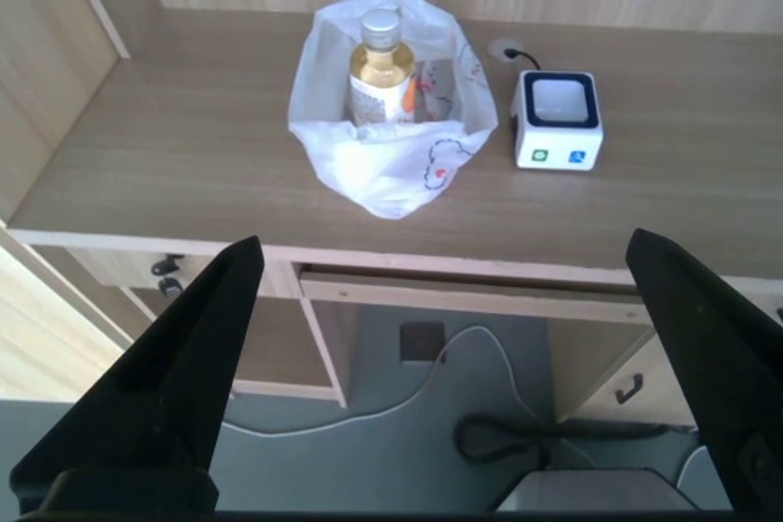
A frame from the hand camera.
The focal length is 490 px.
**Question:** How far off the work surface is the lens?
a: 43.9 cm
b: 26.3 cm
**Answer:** a

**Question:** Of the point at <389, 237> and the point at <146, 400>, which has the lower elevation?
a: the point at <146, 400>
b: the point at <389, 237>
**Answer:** b

